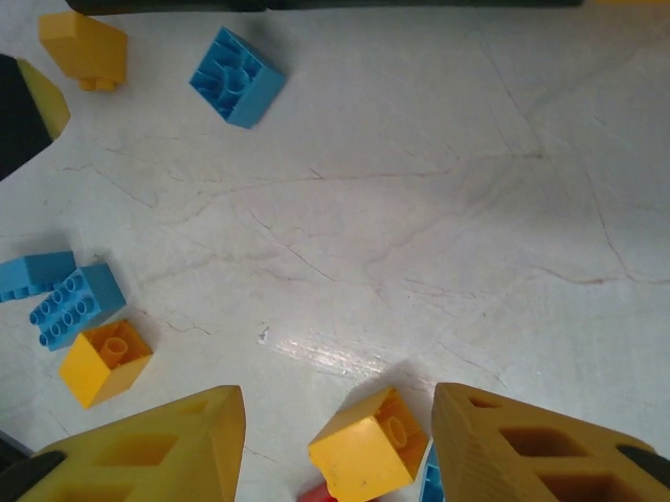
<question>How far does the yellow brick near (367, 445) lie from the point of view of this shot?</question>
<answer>approximately 6.8 in</answer>
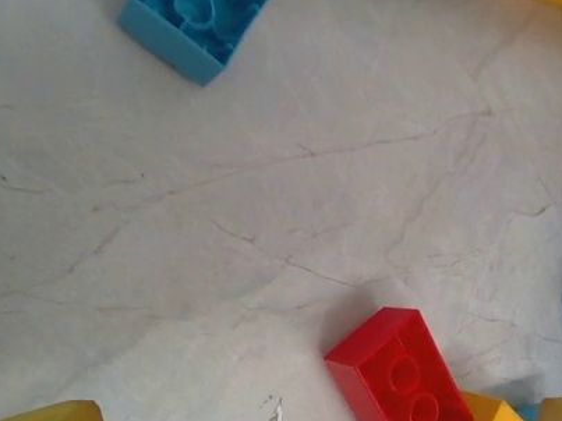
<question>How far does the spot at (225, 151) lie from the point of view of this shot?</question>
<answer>approximately 7.2 in</answer>
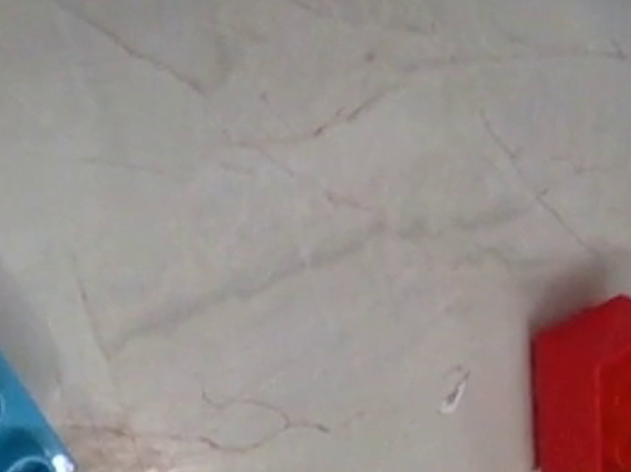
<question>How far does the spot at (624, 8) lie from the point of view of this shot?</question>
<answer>approximately 9.2 in</answer>
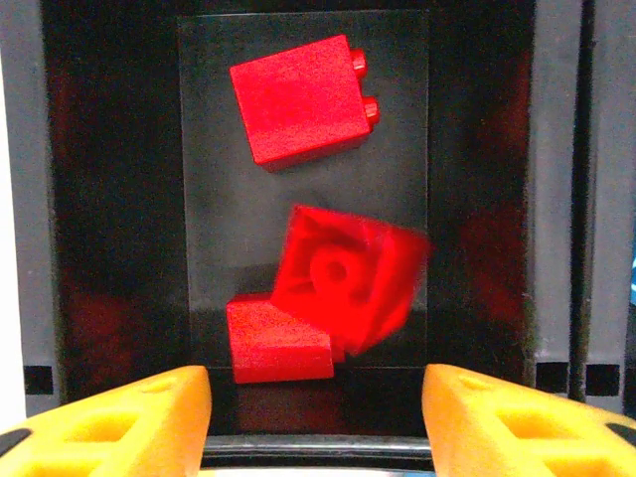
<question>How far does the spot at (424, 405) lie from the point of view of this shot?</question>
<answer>approximately 3.6 in</answer>
